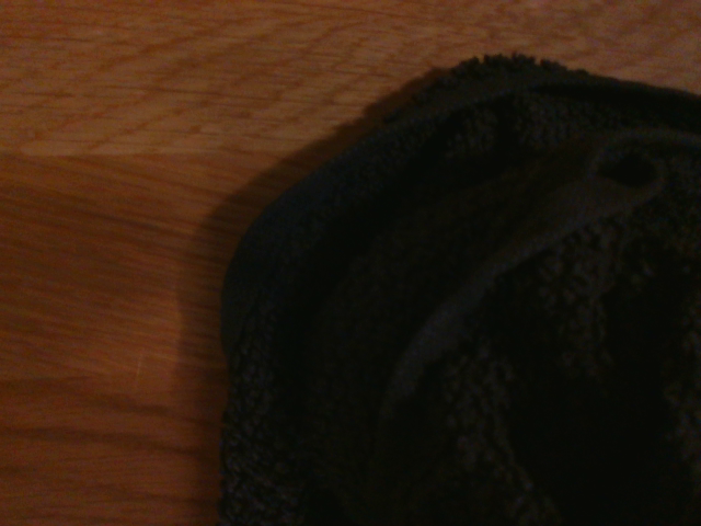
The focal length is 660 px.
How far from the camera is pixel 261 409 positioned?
147mm

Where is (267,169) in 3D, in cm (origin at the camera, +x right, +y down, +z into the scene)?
(-2.0, -2.1, 16.1)

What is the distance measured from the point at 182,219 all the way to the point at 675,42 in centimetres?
13.2

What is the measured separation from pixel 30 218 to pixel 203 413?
0.200ft

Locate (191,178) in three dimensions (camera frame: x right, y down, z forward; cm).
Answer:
(-3.9, -1.9, 16.0)

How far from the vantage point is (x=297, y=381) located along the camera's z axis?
148 millimetres

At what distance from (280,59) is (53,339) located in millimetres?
85

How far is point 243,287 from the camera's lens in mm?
152

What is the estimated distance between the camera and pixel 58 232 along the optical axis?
0.157m

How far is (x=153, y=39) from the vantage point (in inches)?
6.37

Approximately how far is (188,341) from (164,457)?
2.7 cm

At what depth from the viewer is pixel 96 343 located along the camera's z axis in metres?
0.156

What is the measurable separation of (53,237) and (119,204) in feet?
0.056

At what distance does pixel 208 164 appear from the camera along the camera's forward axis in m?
0.160

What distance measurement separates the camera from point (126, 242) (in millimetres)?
158

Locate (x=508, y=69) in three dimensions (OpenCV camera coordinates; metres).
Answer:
(0.037, -0.044, 0.158)

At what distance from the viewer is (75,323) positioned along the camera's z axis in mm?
156
